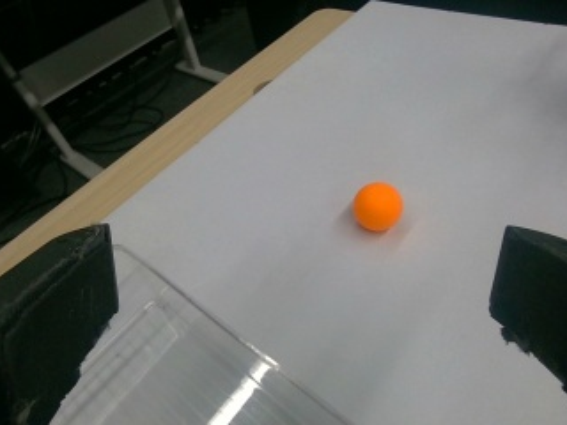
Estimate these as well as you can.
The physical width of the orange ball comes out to 3.9 centimetres.
